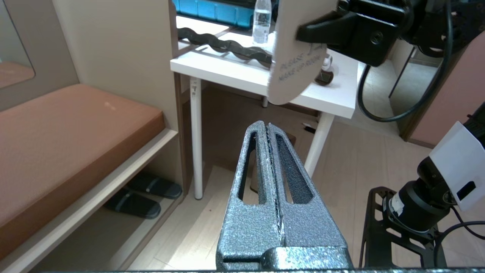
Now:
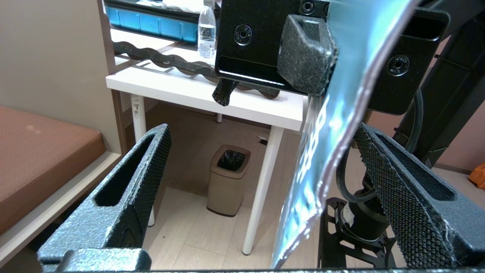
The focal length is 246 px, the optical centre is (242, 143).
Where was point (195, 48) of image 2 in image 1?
[249, 33]
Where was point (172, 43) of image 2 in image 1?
[227, 28]
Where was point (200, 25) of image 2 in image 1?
[256, 10]
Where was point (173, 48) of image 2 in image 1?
[227, 33]
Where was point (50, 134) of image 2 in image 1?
[122, 110]
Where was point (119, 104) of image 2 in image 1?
[179, 85]
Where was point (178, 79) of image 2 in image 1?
[233, 63]
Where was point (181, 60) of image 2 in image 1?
[237, 45]
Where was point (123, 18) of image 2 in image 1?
[183, 4]
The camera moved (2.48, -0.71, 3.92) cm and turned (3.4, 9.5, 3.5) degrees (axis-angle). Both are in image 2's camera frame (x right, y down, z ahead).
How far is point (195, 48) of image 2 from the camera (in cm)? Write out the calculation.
Match in image 1: (249, 33)
Lens distortion: small
Corrected for the turn = (249, 33) rotated by (-3.4, -9.5, -3.5) degrees = (202, 50)
Parallax in x = 202 − 195 = 7 px, too small to triangulate
Estimated depth ≈ 99.8 cm
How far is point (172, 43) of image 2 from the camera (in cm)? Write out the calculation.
Match in image 1: (227, 28)
Lens distortion: small
Corrected for the turn = (227, 28) rotated by (-3.4, -9.5, -3.5) degrees = (180, 45)
Parallax in x = 180 − 172 = 8 px, too small to triangulate
Estimated depth ≈ 101.0 cm
